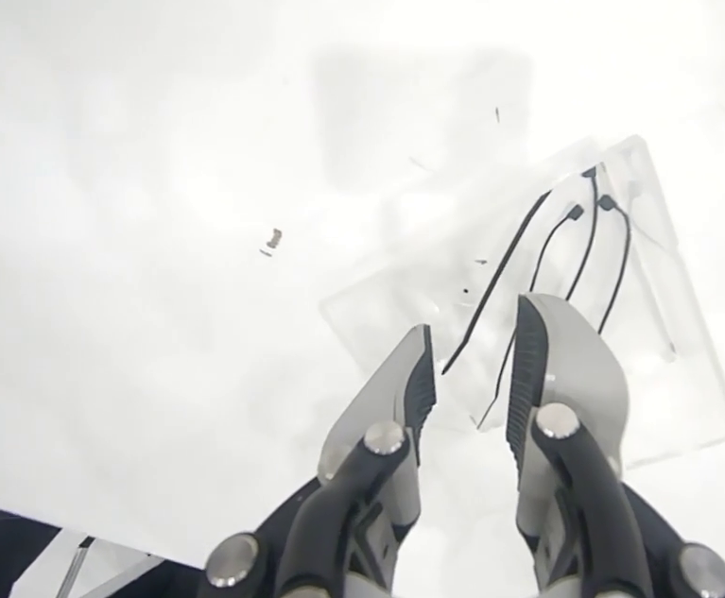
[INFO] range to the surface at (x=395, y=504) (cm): 8.1
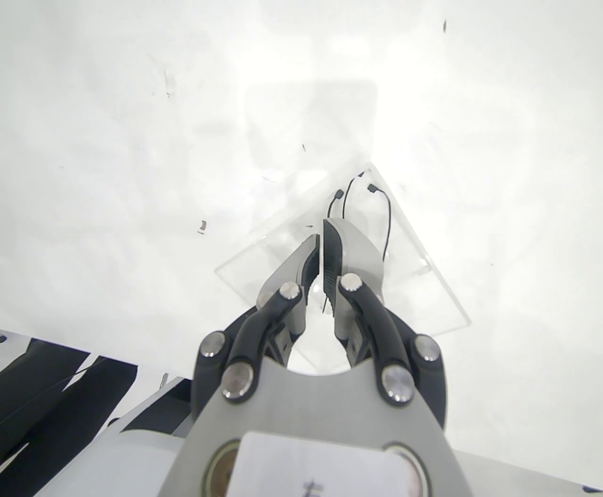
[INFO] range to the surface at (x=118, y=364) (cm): 75.7
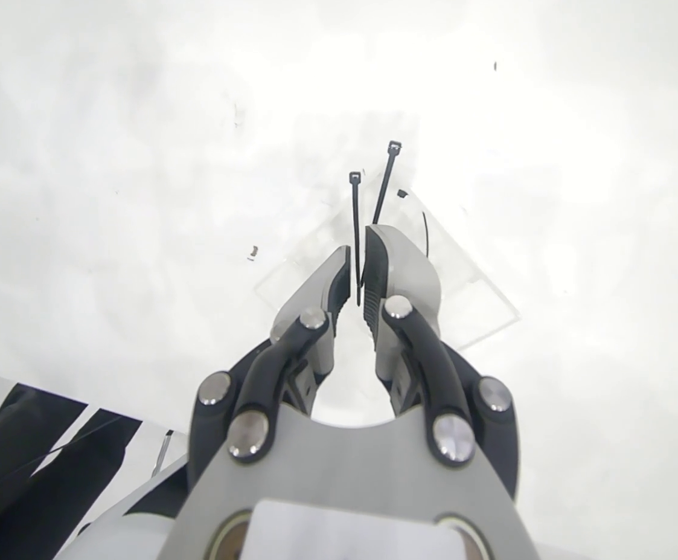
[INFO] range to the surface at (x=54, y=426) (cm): 71.9
